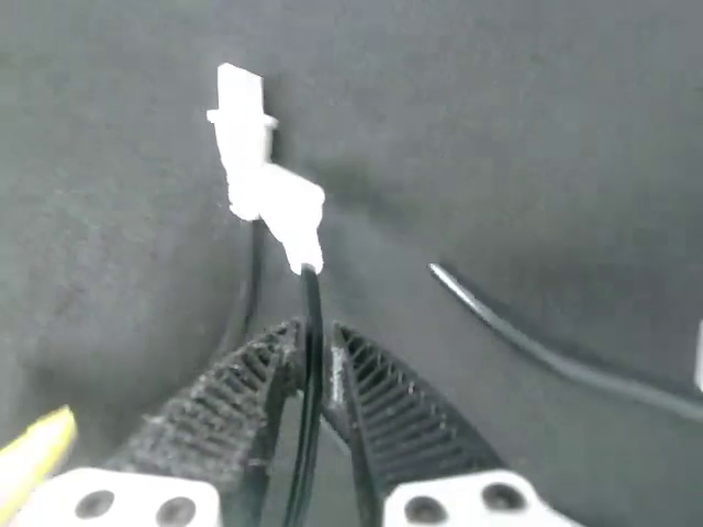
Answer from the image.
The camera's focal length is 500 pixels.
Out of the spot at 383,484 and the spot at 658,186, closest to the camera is the spot at 383,484.
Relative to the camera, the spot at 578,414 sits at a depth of 194 mm.
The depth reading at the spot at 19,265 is 211 mm.
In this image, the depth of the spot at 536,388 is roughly 195 mm.
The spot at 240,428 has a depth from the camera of 90 mm.
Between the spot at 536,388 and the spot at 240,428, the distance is 142 mm.
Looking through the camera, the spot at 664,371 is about 188 mm away.
